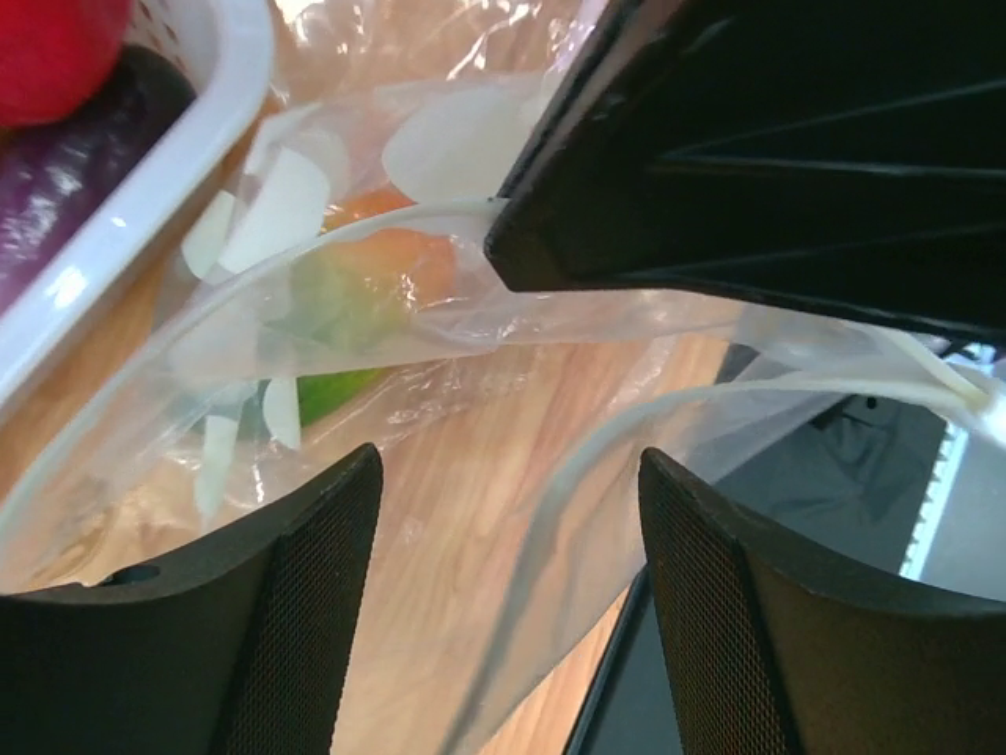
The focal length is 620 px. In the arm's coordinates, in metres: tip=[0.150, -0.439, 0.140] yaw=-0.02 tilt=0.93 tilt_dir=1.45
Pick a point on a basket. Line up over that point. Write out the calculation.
Basket: at (217, 40)
Spot straight below the gripper: (473, 445)
Offset right in the picture: about -0.077 m
Offset up in the picture: about 0.112 m
Picture right, in the arm's axes = (cos(yaw), sin(yaw)) = (cos(-0.02), sin(-0.02)) = (1.000, -0.020)
Picture up, in the arm's axes = (-sin(yaw), cos(yaw)) = (0.020, 1.000)
Move = offset right * picture right + offset up * picture up = -0.077 * (1.000, -0.020) + 0.112 * (0.020, 1.000) = (-0.075, 0.114) m
Target = tip + move = (0.150, -0.439) + (-0.075, 0.114) = (0.075, -0.325) m
Distance to move = sqrt((-0.075)^2 + 0.114^2) = 0.136 m
Lined up to begin with (within 0.02 m)? 0.136 >= 0.02, so no
